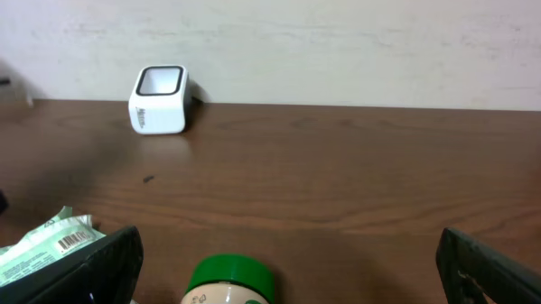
In the photo, the jar is found to the left of the gripper.
The fingertips would draw even with the jar after a forward move of 65 millimeters.
In the gripper frame, the vertical correction needed to align with the jar is 93 millimeters down.
